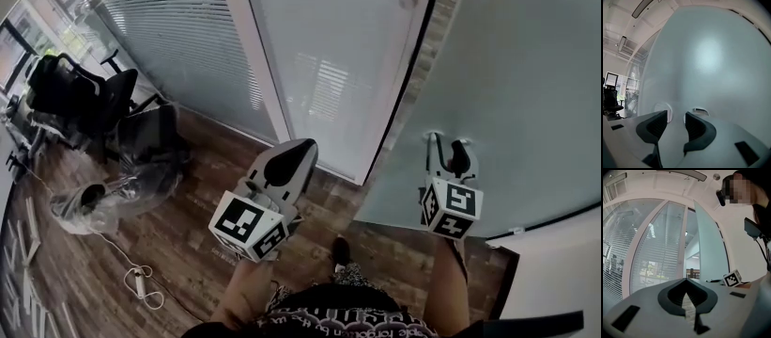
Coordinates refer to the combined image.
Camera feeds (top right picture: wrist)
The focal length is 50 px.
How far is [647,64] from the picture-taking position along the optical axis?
0.53 meters

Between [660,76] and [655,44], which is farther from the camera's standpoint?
[655,44]

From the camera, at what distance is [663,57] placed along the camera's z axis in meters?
0.46

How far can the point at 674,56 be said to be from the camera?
42.1 centimetres

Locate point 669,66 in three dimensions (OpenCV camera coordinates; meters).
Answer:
(-0.140, -0.148, 0.409)

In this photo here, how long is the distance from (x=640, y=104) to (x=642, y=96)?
11.0cm

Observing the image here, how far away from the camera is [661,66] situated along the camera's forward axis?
438 mm

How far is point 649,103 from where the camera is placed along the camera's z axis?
389 millimetres

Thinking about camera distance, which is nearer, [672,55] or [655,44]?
[672,55]

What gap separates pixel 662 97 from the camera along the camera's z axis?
1.191ft

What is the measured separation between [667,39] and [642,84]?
65.7cm

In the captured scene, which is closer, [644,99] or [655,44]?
[644,99]

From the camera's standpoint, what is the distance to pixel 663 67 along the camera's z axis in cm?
42.5

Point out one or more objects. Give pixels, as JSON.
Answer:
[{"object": "door", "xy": [716, 58]}, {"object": "round fitting", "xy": [660, 108]}]

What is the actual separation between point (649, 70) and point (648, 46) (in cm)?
76.7

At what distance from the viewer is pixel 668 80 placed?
1.258ft

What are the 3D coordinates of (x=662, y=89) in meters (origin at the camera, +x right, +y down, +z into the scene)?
(-0.195, 0.045, 0.380)

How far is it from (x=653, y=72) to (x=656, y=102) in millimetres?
299
